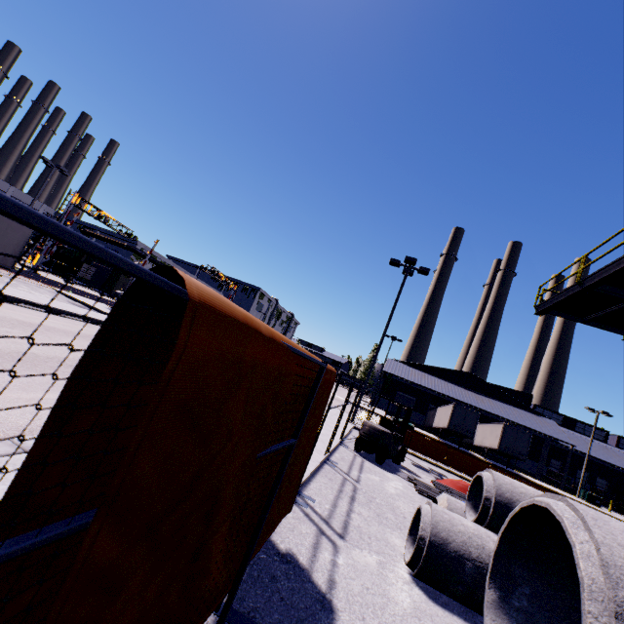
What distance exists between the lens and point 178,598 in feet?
4.72

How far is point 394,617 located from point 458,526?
1.66m

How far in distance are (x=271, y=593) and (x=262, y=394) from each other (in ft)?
9.44

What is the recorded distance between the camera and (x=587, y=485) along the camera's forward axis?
4609 cm

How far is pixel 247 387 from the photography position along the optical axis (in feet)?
4.25

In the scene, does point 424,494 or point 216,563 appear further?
point 424,494

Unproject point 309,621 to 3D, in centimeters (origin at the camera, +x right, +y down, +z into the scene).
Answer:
(-2, 293, 296)

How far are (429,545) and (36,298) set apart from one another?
60.9ft

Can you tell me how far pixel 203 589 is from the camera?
1.78 metres

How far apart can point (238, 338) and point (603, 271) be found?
11634 millimetres

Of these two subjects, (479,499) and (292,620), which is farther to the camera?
(479,499)

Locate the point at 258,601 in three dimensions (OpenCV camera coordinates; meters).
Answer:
(-0.50, 2.73, 2.95)

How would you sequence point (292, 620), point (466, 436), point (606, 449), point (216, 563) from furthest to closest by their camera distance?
point (606, 449)
point (466, 436)
point (292, 620)
point (216, 563)

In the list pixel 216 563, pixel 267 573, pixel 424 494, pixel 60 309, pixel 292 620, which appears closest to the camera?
pixel 216 563

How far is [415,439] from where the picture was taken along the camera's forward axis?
664 inches

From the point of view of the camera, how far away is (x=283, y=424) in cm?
223

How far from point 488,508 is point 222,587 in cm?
445

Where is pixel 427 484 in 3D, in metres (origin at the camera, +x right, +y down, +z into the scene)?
(3.74, 5.57, 10.09)

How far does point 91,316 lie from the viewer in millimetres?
16547

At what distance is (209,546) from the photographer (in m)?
1.59

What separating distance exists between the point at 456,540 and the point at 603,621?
7.71 ft

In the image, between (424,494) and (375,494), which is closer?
(375,494)

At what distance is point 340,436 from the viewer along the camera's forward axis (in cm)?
1152
